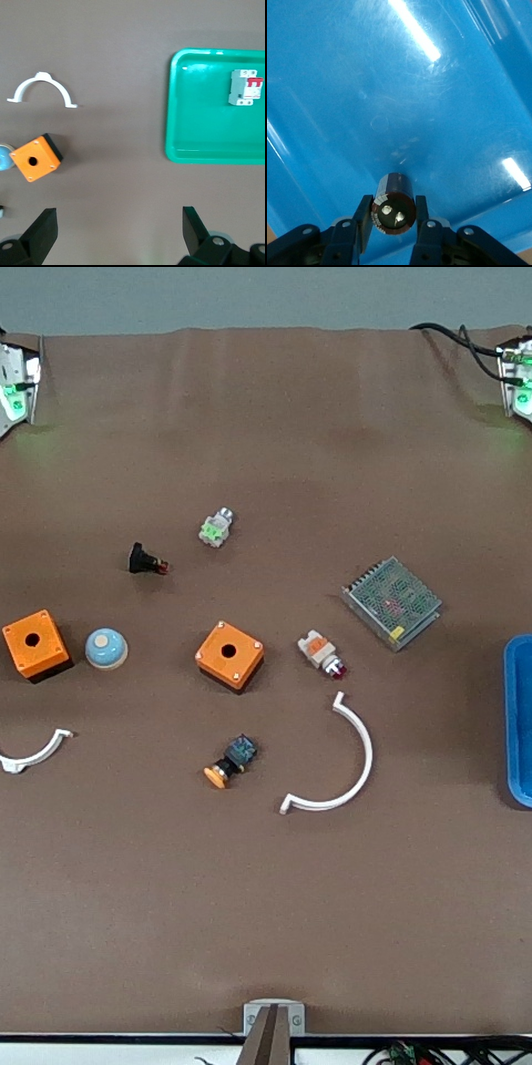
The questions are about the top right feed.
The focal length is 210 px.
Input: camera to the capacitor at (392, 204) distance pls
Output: It's roughly 5.5 inches from the lens.
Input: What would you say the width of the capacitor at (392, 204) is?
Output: About 1.1 inches.
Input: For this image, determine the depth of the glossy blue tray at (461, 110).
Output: It's 7.0 inches away.
